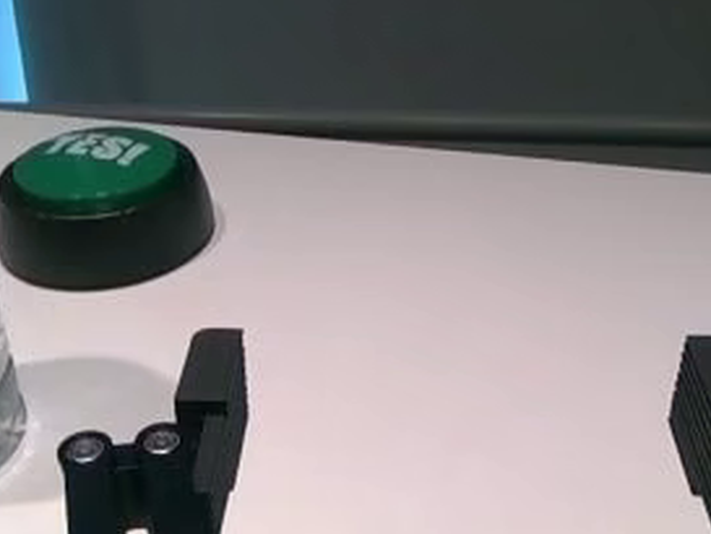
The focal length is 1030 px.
further back: the spot at (212, 134) or the spot at (576, 352):
spot at (212, 134)
depth to the spot at (76, 227) (cm):
38
farther from viewpoint the spot at (457, 170) vs the spot at (22, 201):
spot at (457, 170)
the spot at (110, 66) depth value (cm):
90
camera-to-spot at (201, 147) distance (cm):
50
line length the spot at (110, 66) to the spot at (576, 352) (cm):
65
